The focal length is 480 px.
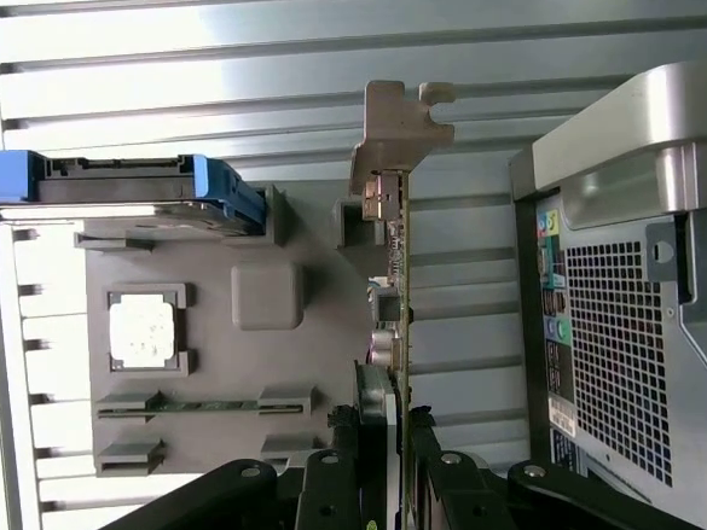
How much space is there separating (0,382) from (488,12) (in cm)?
44.7

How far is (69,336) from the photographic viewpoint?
13.51 inches

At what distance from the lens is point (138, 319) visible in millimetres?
321

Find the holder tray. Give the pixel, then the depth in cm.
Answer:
(273, 349), 33.9 cm

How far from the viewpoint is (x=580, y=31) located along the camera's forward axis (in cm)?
35.0

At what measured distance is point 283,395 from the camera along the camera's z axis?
1.062 ft

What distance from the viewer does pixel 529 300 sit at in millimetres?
328

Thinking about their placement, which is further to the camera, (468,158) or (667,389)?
(468,158)

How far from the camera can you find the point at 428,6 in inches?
13.73

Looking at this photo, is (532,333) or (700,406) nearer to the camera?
(700,406)

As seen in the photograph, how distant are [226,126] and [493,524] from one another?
1.070 feet

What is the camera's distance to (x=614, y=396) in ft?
0.806

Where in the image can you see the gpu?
(395, 289)

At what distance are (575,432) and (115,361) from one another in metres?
0.306

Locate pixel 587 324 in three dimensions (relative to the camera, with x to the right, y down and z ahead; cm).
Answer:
(13.4, 3.4, 26.9)

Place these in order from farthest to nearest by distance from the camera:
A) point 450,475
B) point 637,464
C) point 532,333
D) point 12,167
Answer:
point 532,333 → point 637,464 → point 12,167 → point 450,475

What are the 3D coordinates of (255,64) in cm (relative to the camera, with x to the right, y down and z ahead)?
(-7.1, -14.5, 34.7)

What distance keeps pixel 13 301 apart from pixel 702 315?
1.377 feet

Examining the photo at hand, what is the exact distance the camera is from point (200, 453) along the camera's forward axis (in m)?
0.336
